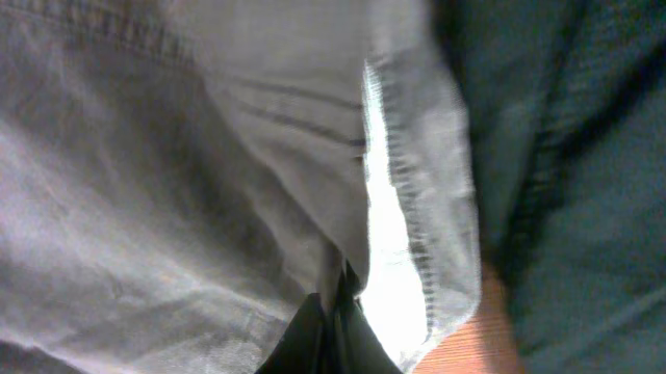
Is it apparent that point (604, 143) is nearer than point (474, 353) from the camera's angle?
Yes

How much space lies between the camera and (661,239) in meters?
0.096

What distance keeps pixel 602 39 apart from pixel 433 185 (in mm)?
67

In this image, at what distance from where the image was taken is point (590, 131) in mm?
93

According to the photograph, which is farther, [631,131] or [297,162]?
[297,162]

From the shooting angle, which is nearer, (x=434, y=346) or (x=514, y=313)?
(x=514, y=313)

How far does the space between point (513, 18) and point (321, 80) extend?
0.065 metres

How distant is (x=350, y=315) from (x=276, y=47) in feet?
0.327

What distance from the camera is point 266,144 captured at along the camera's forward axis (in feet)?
0.470

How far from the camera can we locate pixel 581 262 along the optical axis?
0.107 m

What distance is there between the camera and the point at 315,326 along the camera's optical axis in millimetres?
72

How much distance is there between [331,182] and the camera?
0.141 m

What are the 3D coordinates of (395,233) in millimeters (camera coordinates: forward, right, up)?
(142, 28, -20)

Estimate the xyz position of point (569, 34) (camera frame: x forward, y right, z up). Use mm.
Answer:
(87, 63, 40)

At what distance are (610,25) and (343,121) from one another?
0.267 feet

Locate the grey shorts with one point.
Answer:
[208,165]

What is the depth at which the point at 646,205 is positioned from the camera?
0.304 feet

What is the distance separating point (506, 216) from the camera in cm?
11.7
